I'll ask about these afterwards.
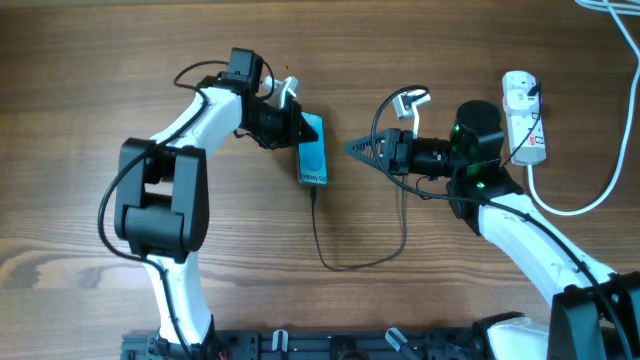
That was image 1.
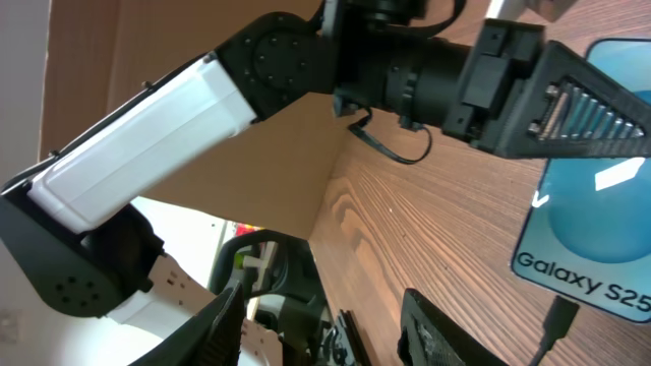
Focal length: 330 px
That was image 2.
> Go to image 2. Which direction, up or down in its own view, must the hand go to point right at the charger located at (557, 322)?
down
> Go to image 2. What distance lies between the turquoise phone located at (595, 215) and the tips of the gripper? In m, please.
0.176 m
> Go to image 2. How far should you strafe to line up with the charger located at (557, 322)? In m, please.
right 0.155 m
